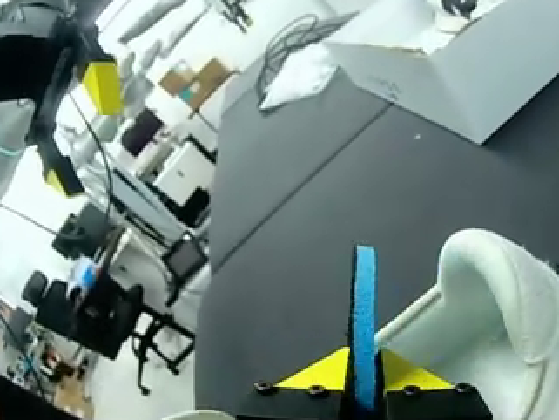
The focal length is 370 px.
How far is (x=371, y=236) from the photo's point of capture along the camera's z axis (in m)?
0.327

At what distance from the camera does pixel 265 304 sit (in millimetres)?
391

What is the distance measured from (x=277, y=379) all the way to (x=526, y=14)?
0.389 m

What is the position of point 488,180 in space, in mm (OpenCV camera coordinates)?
(164, -25, 258)

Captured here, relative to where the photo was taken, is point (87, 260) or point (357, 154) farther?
point (87, 260)

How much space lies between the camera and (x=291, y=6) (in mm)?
3718

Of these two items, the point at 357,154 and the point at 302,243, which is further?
the point at 357,154

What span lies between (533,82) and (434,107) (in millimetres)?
103

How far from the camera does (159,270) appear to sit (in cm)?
241.2

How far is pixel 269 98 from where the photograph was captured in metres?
0.895

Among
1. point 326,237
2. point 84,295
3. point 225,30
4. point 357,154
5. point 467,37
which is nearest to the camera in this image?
point 467,37

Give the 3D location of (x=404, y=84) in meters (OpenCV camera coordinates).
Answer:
(0.128, -0.135, 0.360)

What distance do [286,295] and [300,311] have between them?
0.038m

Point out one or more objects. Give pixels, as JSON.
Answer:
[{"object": "thin blue-edged insole", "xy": [364, 288]}]

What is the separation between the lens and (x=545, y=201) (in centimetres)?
20.3

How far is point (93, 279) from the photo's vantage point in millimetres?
1778

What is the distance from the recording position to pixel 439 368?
0.460 ft

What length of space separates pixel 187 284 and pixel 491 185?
72.95 inches
